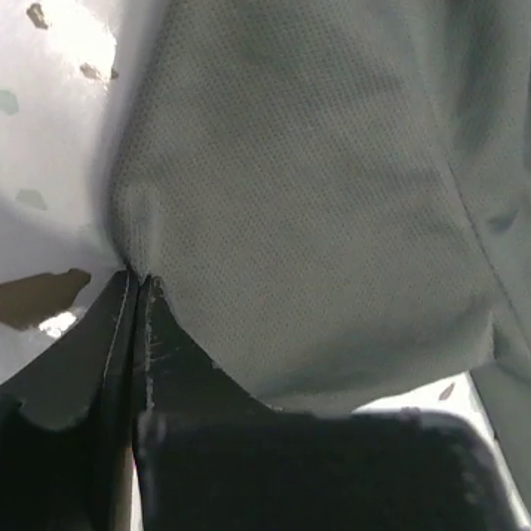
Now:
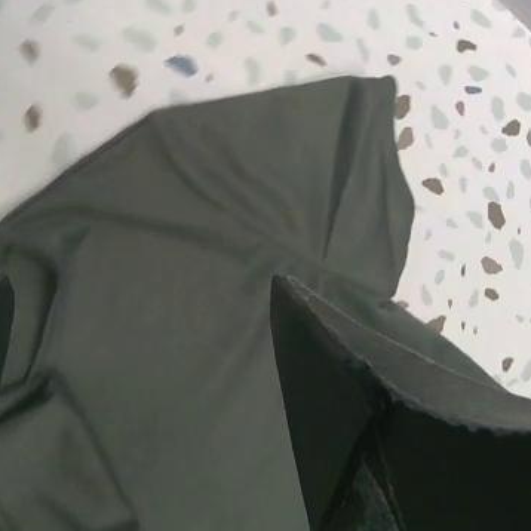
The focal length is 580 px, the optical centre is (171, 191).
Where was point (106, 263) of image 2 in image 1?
out of view
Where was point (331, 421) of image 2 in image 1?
on the gripper
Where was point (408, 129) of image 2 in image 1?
out of view
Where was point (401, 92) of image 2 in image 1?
out of view
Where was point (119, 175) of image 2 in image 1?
out of view
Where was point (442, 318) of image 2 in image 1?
out of view
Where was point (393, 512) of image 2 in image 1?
on the gripper
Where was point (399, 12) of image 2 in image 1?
out of view
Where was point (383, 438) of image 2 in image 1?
on the gripper
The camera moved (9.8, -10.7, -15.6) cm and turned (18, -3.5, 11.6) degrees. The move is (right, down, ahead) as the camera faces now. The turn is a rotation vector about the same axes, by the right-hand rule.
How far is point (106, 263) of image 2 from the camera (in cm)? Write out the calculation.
In image 1: out of view, so can't triangulate
Depth by eye ≈ 32.5 cm
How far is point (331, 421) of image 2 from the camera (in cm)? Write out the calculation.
In image 1: it moves with the camera, so can't triangulate
Depth by eye ≈ 9.6 cm
